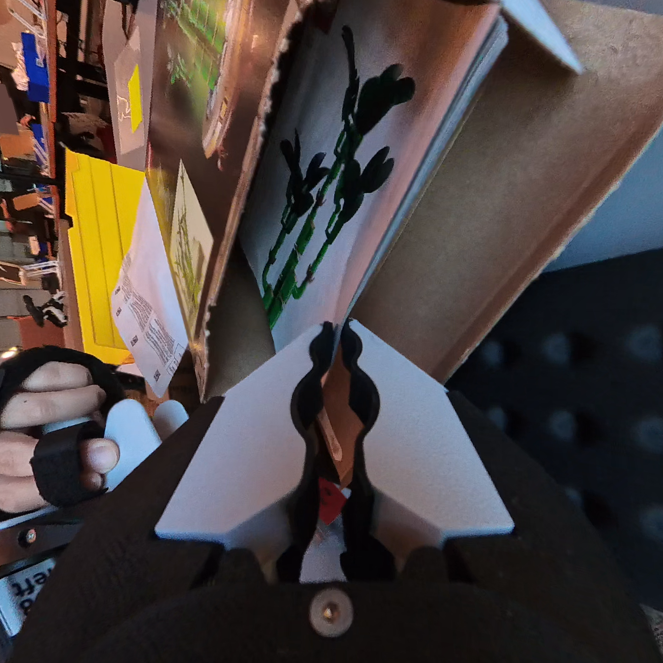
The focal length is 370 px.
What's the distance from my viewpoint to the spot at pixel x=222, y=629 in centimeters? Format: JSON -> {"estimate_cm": 4.6}
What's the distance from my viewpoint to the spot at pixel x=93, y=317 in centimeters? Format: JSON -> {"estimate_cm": 51.5}
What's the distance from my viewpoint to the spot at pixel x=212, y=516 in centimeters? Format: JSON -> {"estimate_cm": 6.5}
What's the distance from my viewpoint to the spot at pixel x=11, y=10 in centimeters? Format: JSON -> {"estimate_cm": 204.3}
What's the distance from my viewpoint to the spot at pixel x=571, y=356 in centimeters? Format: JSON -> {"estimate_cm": 10.8}
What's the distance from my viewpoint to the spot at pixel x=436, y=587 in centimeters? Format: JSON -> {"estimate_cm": 5.0}
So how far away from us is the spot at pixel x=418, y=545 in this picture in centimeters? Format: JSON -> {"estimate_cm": 6.3}
